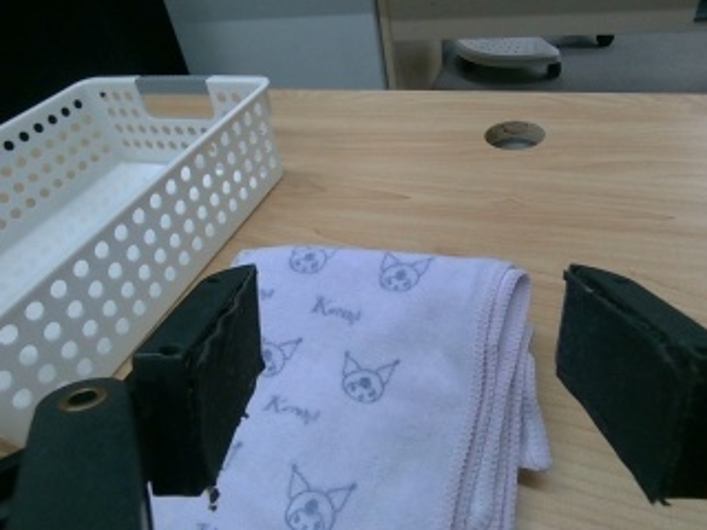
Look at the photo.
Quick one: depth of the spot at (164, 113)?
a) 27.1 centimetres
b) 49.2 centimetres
b
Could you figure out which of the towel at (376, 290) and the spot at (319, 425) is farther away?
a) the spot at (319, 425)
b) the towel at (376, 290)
b
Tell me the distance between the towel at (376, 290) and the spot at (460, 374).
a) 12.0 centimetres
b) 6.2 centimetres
b
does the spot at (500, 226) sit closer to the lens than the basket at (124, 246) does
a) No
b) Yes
a
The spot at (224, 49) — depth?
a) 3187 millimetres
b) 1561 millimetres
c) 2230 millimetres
b
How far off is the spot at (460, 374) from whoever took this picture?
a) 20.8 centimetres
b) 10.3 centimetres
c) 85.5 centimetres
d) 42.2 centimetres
a
